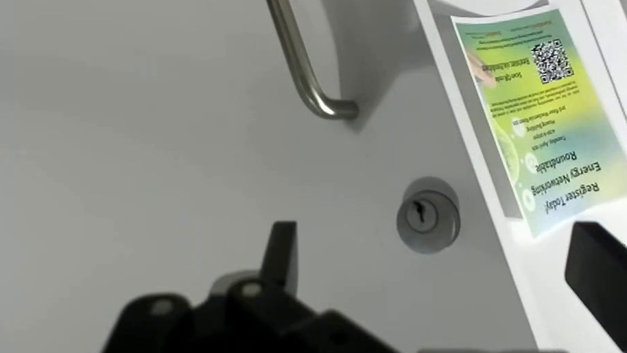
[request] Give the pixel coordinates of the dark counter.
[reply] I don't see a dark counter.
